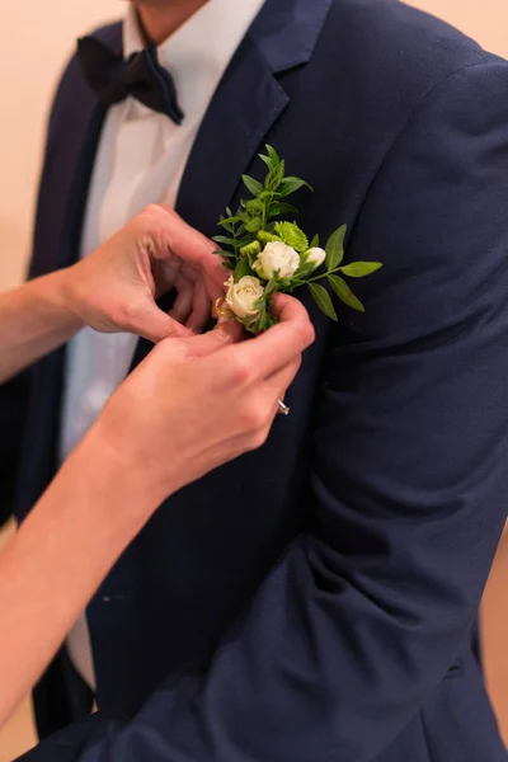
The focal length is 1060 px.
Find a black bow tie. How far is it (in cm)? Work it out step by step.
Pixel: (128, 78)
Edges: (78, 52), (183, 114)
Span in the image = √((183 - 78)² + (114 - 52)²) = 122 px
True span ≈ 9.1 cm
Depth = focal length · true span / span in the image = 1060 · 9.1 / 122 = 79.1 cm
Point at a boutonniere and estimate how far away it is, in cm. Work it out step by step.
Pixel: (280, 253)
Edges: (241, 178), (335, 320)
Span in the image = √((335 - 241)² + (320 - 178)²) = 170 px
True span ≈ 9.9 cm
Depth = focal length · true span / span in the image = 1060 · 9.9 / 170 = 61.7 cm
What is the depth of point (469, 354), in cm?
63.1
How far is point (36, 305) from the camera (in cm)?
81.8
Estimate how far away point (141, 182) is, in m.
0.808
